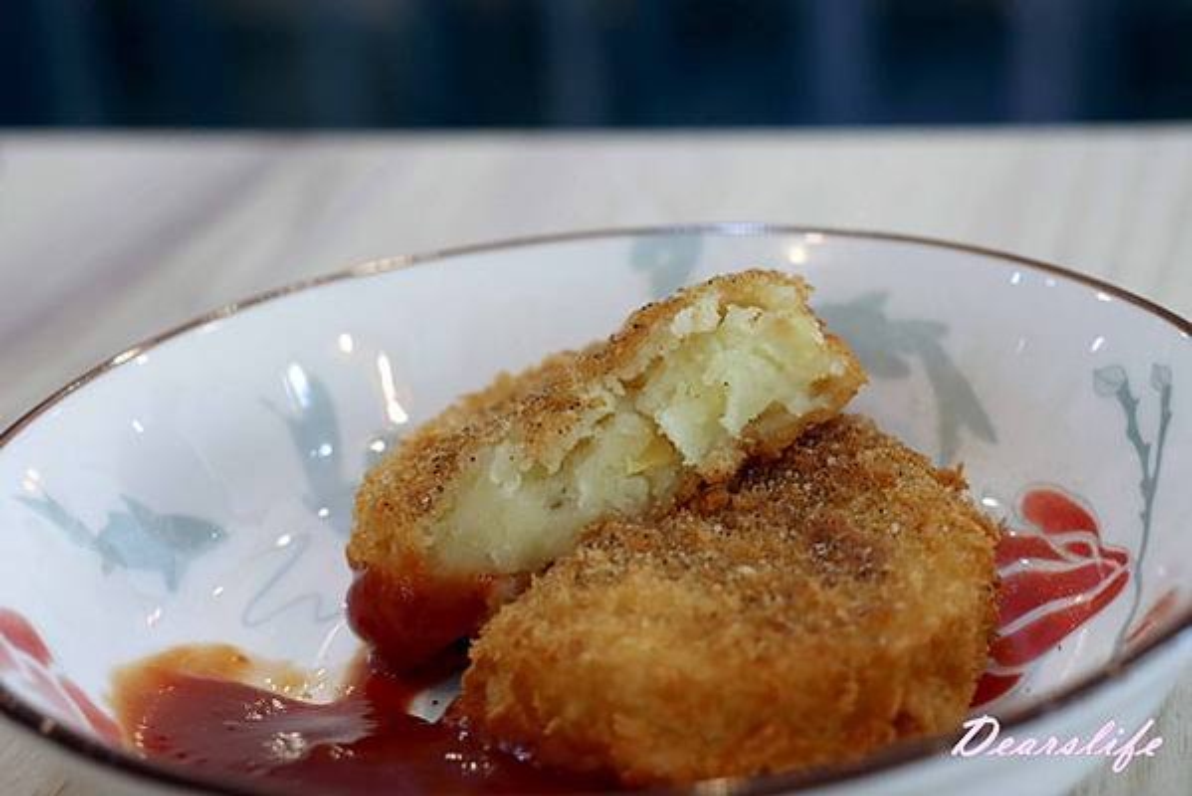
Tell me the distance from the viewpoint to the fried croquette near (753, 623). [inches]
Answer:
About 10.5 inches from the camera.
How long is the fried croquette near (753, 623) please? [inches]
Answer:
About 2.6 inches, I think.
